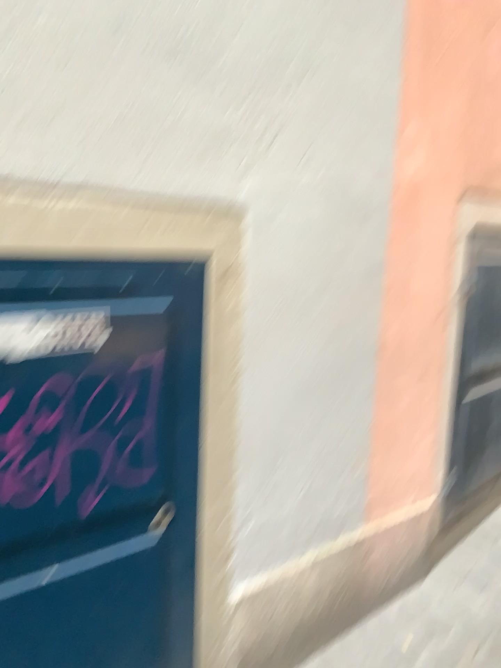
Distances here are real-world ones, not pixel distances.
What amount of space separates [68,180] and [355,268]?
92cm

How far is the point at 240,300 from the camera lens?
4.73 ft

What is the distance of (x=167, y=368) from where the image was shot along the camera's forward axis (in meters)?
1.34

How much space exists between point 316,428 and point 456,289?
0.87 m

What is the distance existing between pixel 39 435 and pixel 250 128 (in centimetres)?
87

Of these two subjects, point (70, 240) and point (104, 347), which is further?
point (104, 347)

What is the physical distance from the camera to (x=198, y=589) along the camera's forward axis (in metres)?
1.50

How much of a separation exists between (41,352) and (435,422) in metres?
1.61

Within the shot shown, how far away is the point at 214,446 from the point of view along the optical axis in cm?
146

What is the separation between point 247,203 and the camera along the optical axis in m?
1.41

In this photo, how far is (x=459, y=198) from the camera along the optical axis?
82.4 inches

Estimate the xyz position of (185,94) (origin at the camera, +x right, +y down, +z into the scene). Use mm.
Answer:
(-148, -532, 1251)

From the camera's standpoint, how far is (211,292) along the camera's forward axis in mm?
1385

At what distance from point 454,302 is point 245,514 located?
1179 millimetres

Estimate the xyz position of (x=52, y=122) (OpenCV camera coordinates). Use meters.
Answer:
(-0.38, -0.40, 1.08)

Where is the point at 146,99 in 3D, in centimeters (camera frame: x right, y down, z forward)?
(-22, -50, 119)

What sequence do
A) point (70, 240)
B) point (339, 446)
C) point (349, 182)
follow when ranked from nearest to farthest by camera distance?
1. point (70, 240)
2. point (349, 182)
3. point (339, 446)

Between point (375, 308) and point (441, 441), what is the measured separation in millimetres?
768

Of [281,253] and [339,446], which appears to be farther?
[339,446]

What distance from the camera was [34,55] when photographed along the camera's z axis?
1.04m

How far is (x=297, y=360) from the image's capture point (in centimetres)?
162

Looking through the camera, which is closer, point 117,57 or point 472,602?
point 117,57

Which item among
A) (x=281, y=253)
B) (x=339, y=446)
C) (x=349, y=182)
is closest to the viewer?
(x=281, y=253)
